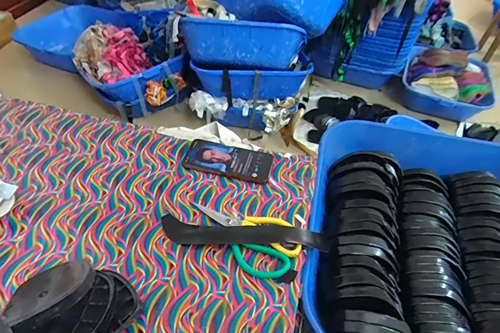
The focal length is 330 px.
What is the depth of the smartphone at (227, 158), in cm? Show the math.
Edge pixels: (186, 152), (271, 169)
Real span parallel to the image plane ~ 16.2 cm
Span in pixels = sqrt((271 - 186)**2 + (169 - 152)**2) = 87 px
Depth = focal length * real span / span in pixels = 330 * 16.2 / 87 = 61.4 cm
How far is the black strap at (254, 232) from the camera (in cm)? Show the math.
Edge pixels: (162, 228), (328, 243)
Real span parallel to the image plane ~ 27.1 cm
Span in pixels = sqrt((328 - 162)**2 + (243 - 228)**2) = 167 px
Depth = focal length * real span / span in pixels = 330 * 27.1 / 167 = 53.6 cm
